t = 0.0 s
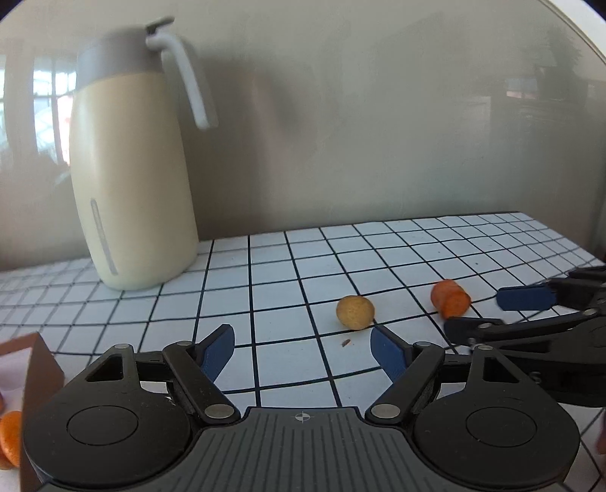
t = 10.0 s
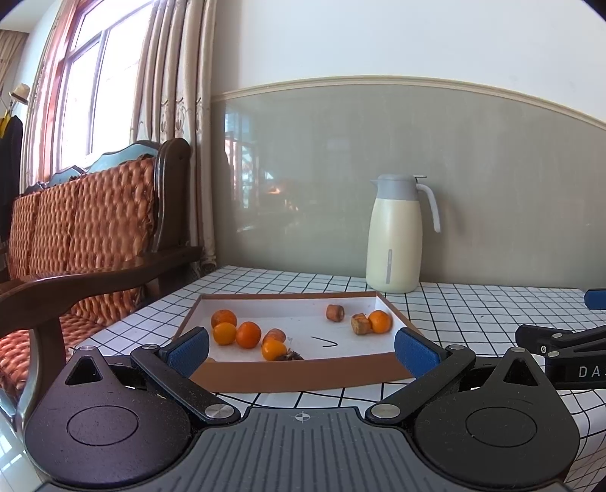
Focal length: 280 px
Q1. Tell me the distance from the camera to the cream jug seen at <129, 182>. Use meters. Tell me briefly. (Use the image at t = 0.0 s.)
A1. Approximately 0.213 m.

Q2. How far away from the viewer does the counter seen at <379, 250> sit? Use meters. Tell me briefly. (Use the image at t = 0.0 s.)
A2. Roughly 0.315 m from the viewpoint.

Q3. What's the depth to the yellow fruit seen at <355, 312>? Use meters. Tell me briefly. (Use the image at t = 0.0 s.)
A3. It's 0.195 m away.

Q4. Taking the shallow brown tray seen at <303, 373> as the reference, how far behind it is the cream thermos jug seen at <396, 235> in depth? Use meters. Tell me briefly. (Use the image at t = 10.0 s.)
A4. I'd say 0.295 m.

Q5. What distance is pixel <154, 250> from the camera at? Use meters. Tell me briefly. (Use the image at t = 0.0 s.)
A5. The camera is 0.249 m from pixel <154, 250>.

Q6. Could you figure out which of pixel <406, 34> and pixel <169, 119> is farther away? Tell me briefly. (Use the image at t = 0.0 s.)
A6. It would be pixel <406, 34>.

